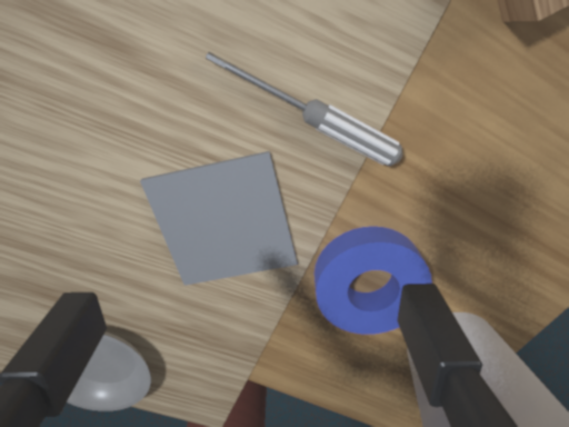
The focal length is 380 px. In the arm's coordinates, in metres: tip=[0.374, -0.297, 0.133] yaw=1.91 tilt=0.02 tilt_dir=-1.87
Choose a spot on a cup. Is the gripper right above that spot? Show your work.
Cup: pixel (501, 379)
Going straight down, the gripper lands at: (267, 167)
Offset right in the picture ≈ 0.126 m
Offset up in the picture ≈ -0.104 m
Picture right, in the arm's axes = (cos(yaw), sin(yaw)) = (cos(1.91), sin(1.91)) = (-0.333, 0.943)
Picture up, in the arm's axes = (-sin(yaw), cos(yaw)) = (-0.943, -0.333)
Move = offset right · picture right + offset up · picture up = 0.126 · (-0.333, 0.943) + (-0.104) · (-0.943, -0.333) = (0.056, 0.153) m
Target = tip + move = (0.374, -0.297) + (0.056, 0.153) = (0.430, -0.144) m
Distance to move = √(0.056² + 0.153²) = 0.163 m
Lined up (within 0.02 m)? 0.163 ≥ 0.02, so no
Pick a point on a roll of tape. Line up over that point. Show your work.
Roll of tape: pixel (360, 258)
Going straight down, the gripper lands at: (267, 167)
Offset right in the picture ≈ 0.053 m
Offset up in the picture ≈ -0.052 m
Picture right, in the arm's axes = (cos(yaw), sin(yaw)) = (cos(1.91), sin(1.91)) = (-0.333, 0.943)
Picture up, in the arm's axes = (-sin(yaw), cos(yaw)) = (-0.943, -0.333)
Move = offset right · picture right + offset up · picture up = 0.053 · (-0.333, 0.943) + (-0.052) · (-0.943, -0.333) = (0.031, 0.067) m
Target = tip + move = (0.374, -0.297) + (0.031, 0.067) = (0.405, -0.230) m
Distance to move = √(0.031² + 0.067²) = 0.074 m
Lined up to begin with (within 0.02 m)? 0.074 ≥ 0.02, so no
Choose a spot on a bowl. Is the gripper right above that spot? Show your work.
Bowl: pixel (112, 377)
Going straight down, the gripper lands at: (267, 167)
Offset right in the picture ≈ -0.123 m
Offset up in the picture ≈ -0.165 m
Picture right, in the arm's axes = (cos(yaw), sin(yaw)) = (cos(1.91), sin(1.91)) = (-0.333, 0.943)
Picture up, in the arm's axes = (-sin(yaw), cos(yaw)) = (-0.943, -0.333)
Move = offset right · picture right + offset up · picture up = -0.123 · (-0.333, 0.943) + (-0.165) · (-0.943, -0.333) = (0.197, -0.061) m
Target = tip + move = (0.374, -0.297) + (0.197, -0.061) = (0.571, -0.358) m
Distance to move = √(0.197² + (-0.061)²) = 0.206 m
Lined up (within 0.02 m)? 0.206 ≥ 0.02, so no
